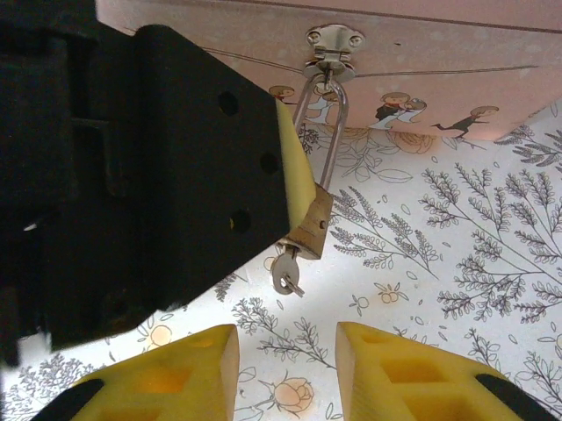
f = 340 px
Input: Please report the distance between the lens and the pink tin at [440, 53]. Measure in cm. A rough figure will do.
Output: 14 cm.
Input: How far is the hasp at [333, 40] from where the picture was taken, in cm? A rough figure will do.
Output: I'd say 13 cm.
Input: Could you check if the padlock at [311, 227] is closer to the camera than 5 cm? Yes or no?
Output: No.
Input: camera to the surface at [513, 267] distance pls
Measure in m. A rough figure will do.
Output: The depth is 0.19 m.
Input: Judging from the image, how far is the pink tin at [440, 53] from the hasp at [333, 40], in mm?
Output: 44 mm or so.
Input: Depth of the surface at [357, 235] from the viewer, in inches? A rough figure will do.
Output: The surface at [357, 235] sits about 7 in away.
